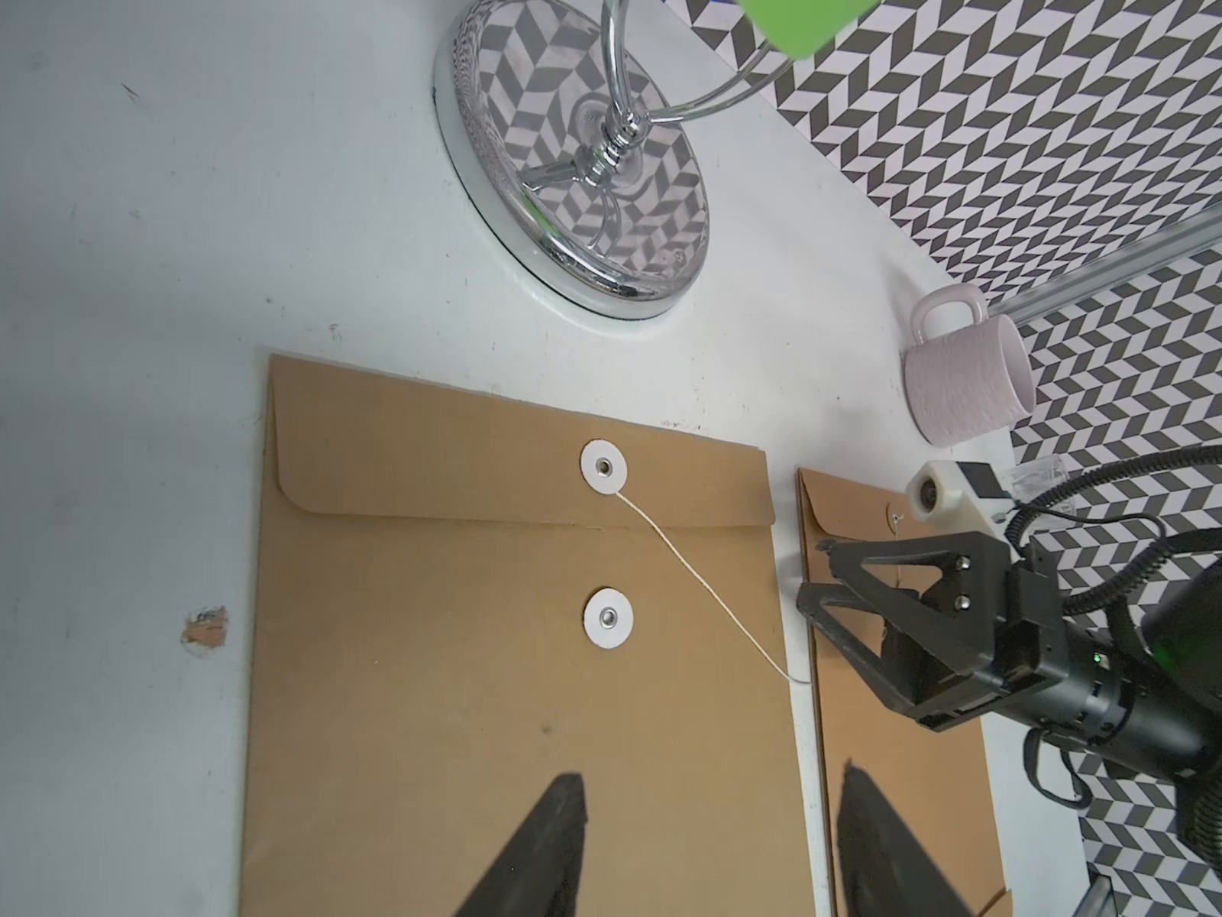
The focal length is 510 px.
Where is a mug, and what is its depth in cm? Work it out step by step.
Position in the image: (970, 380)
Edges: (935, 291), (987, 431)
Size in the image = sqrt((987 - 935)^2 + (431 - 291)^2) = 149 px
True size: about 13.0 cm
Distance = focal length * true size / size in the image = 510 * 13.0 / 149 = 44.5 cm
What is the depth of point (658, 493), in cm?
26.7
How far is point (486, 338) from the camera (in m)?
0.22
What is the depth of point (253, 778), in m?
0.14
